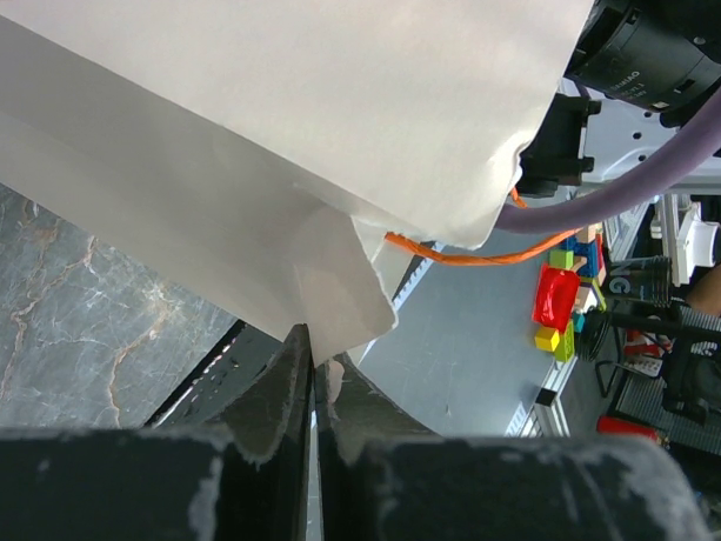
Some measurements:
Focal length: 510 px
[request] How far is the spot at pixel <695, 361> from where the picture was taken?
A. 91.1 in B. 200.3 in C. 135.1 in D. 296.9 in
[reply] C.
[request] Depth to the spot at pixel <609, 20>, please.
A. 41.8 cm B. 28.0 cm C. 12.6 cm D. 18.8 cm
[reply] D.
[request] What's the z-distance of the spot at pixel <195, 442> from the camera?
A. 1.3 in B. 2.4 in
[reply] A.
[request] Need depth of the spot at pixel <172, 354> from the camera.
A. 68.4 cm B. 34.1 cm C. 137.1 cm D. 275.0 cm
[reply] B.
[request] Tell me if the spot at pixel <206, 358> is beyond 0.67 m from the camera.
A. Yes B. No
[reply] B.
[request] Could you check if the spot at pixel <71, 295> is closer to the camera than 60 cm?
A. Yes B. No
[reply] A.
